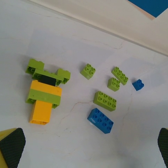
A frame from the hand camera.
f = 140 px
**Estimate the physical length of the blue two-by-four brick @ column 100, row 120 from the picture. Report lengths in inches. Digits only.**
2.6

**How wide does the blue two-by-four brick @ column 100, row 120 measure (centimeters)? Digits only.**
3.6

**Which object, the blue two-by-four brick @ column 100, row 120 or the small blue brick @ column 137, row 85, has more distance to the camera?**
small blue brick

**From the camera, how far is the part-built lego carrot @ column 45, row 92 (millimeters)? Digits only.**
276

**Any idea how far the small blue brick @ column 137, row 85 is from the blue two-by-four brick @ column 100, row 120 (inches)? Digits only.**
8.9

